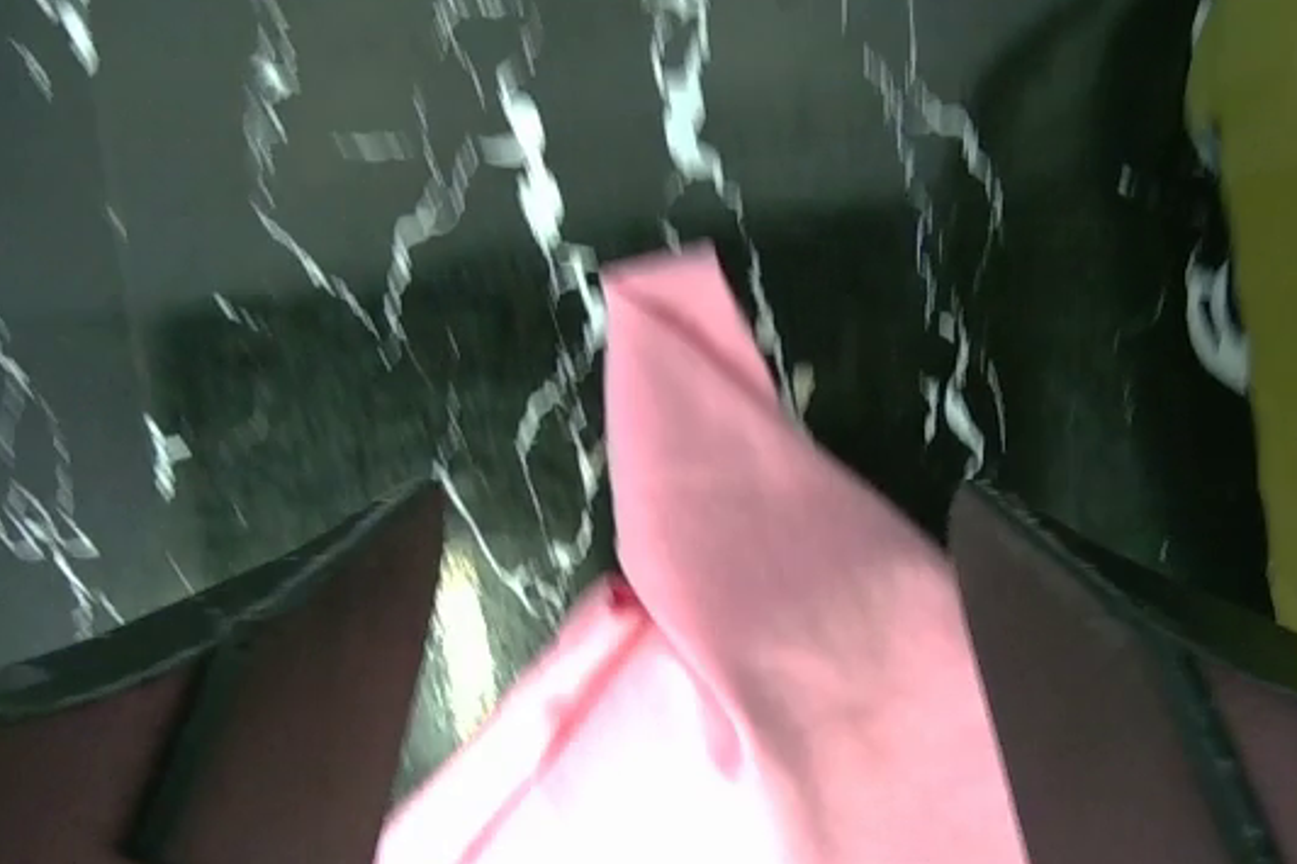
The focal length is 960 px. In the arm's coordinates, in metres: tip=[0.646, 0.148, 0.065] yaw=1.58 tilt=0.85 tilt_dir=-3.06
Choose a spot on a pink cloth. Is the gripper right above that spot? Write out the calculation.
Pink cloth: pixel (740, 760)
Where the gripper would land: (714, 473)
Gap right in the image: about 0.004 m
Gap up in the image: about -0.060 m
Image right, in the arm's axes = (cos(yaw), sin(yaw)) = (cos(1.58), sin(1.58)) = (-0.009, 1.000)
Image up, in the arm's axes = (-sin(yaw), cos(yaw)) = (-1.000, -0.009)
Move = gap right * image right + gap up * image up = 0.004 * (-0.009, 1.000) + (-0.060) * (-1.000, -0.009) = (0.060, 0.005) m
Goal = tip + move = (0.646, 0.148) + (0.060, 0.005) = (0.706, 0.153) m
Distance to move = sqrt(0.060^2 + 0.005^2) = 0.060 m
Lined up (within 0.02 m)? 0.060 >= 0.02, so no
